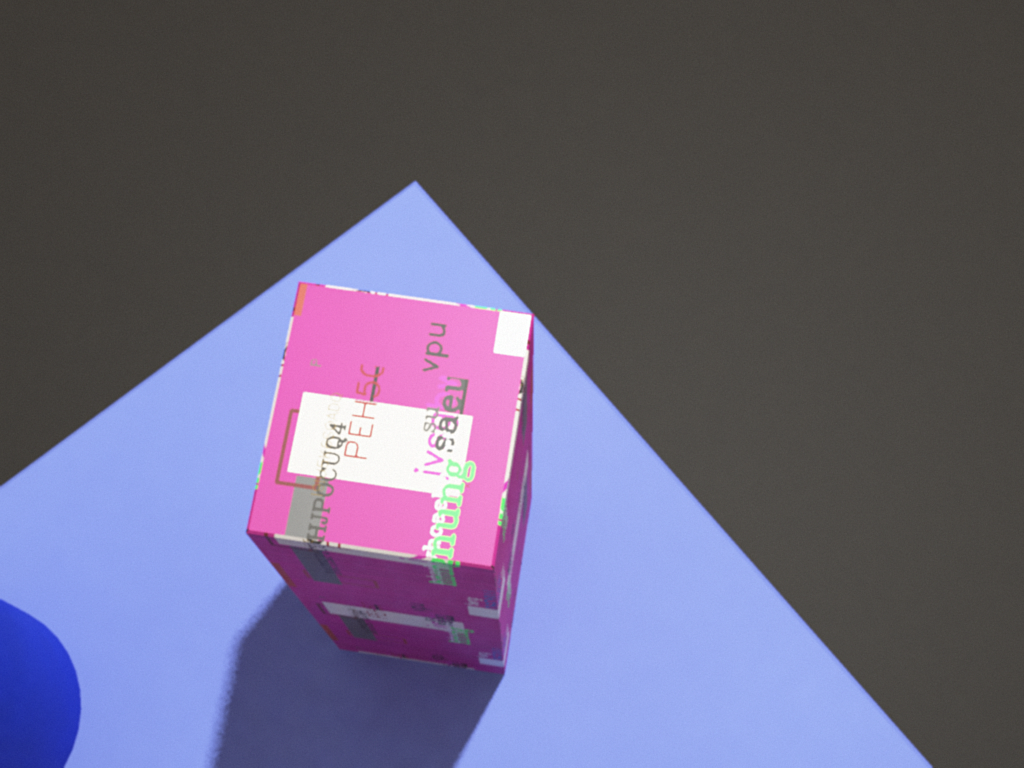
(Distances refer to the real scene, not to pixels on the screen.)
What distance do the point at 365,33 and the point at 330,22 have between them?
3.8 cm

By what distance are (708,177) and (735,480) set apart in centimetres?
30.2

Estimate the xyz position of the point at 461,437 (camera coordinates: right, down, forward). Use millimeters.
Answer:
(-14, 15, 418)

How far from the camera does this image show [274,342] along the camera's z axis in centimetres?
66.0

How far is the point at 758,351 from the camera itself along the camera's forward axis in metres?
1.41

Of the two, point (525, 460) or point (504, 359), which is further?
point (525, 460)

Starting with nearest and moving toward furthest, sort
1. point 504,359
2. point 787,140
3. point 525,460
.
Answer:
point 504,359 → point 525,460 → point 787,140

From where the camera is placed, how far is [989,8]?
5.001 ft

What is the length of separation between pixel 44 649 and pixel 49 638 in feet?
0.07

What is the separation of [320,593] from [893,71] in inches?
45.92

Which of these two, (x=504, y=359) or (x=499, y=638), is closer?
(x=504, y=359)

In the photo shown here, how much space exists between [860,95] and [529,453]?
1058 mm

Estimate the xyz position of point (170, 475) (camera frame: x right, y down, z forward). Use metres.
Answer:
(-0.144, 0.039, 0.642)

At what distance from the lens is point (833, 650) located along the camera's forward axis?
1.33 metres

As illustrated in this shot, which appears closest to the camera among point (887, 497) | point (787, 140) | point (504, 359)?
point (504, 359)

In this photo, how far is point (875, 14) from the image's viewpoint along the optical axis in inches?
59.97

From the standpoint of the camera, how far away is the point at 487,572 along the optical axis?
0.41 metres

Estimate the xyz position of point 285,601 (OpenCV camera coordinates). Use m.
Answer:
(-0.093, 0.089, 0.625)

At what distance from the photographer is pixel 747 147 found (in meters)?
1.48

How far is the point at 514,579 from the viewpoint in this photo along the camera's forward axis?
570 millimetres

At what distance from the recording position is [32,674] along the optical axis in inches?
21.81

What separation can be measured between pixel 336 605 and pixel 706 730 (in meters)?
0.18
